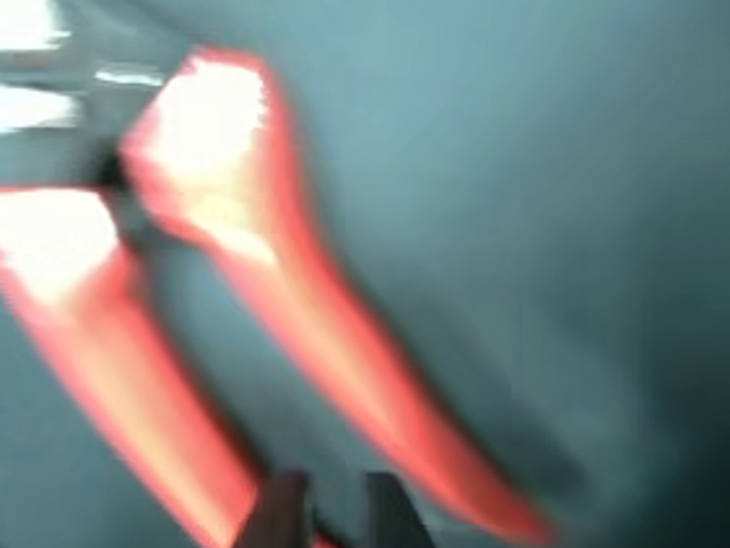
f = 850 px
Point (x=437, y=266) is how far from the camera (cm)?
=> roughly 14.8 centimeters
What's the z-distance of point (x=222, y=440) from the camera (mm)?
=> roughly 144 millimeters
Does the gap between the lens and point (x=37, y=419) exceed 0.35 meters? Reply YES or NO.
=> NO
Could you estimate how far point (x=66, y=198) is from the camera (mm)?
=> roughly 129 millimeters
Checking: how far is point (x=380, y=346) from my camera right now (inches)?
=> roughly 5.5 inches
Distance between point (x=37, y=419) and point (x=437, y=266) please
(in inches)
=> roughly 3.1 inches
